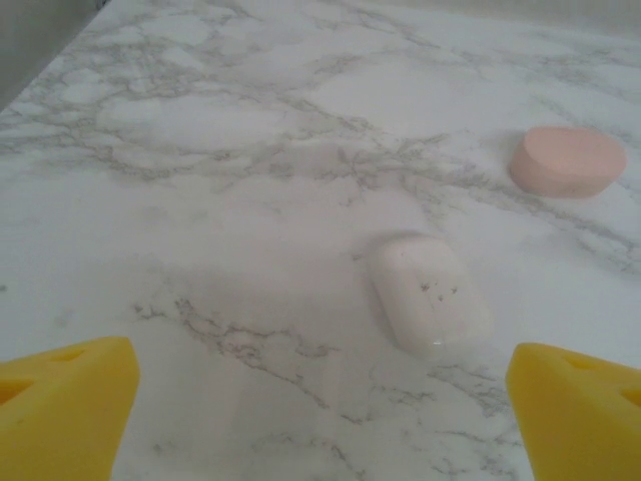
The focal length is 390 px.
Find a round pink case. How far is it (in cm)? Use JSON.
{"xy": [566, 160], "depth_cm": 22.2}
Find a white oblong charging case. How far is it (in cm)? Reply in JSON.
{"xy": [431, 296], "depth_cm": 17.6}
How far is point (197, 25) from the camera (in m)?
0.324
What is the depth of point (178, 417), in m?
0.157
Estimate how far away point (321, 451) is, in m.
0.153
